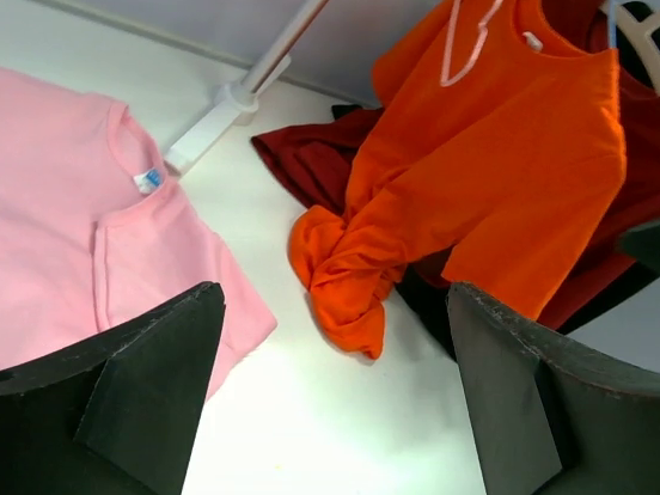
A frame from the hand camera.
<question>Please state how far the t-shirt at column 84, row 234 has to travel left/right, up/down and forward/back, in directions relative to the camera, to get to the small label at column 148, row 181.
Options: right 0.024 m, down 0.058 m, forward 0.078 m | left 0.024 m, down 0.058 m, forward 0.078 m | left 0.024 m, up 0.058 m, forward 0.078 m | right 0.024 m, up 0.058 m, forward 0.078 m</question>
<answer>right 0.024 m, up 0.058 m, forward 0.078 m</answer>
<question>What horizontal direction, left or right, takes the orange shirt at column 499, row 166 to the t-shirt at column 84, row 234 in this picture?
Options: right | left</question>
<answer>left</answer>
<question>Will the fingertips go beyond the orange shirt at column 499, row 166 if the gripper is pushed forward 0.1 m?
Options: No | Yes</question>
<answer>No</answer>
